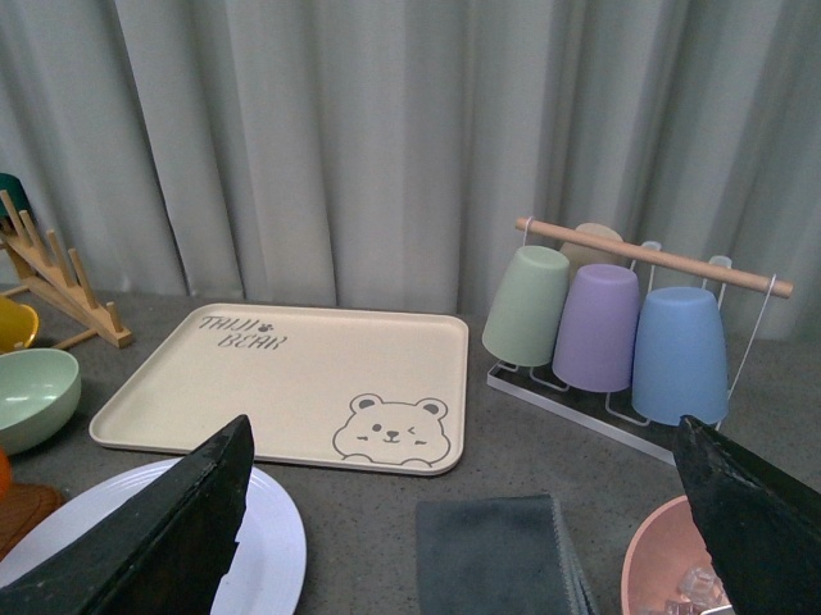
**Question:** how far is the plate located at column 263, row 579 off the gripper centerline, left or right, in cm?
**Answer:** 11.3 cm left.

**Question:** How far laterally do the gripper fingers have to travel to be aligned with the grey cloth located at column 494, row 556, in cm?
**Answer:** It's 5.4 cm right.

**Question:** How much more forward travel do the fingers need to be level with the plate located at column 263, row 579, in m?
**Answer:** The plate located at column 263, row 579: 0.140 m.

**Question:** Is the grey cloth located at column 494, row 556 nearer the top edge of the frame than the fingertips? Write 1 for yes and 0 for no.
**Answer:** 0.

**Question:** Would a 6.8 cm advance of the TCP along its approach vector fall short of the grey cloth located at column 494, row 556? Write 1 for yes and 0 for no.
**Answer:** 1

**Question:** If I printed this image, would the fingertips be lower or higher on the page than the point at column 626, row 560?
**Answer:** The fingertips are higher in the image.

